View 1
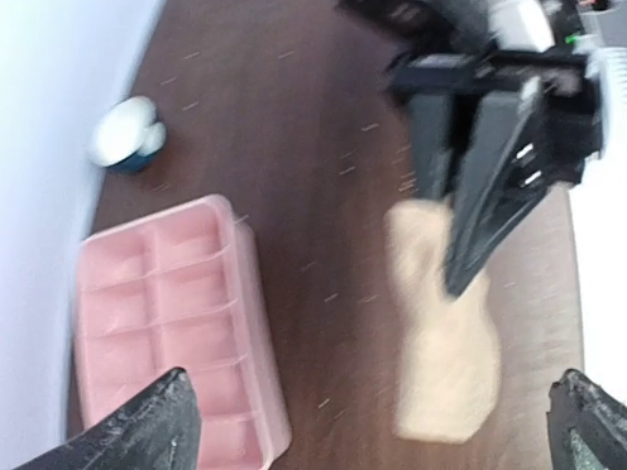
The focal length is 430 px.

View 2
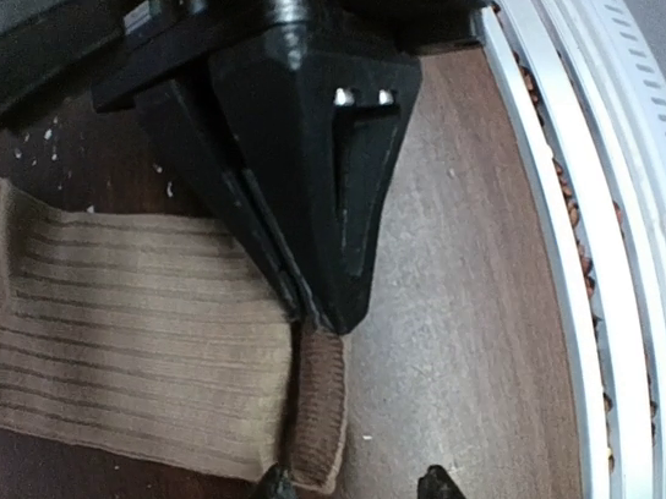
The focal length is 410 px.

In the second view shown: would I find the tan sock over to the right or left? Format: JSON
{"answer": "left"}

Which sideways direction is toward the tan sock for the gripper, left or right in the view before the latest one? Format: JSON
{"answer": "right"}

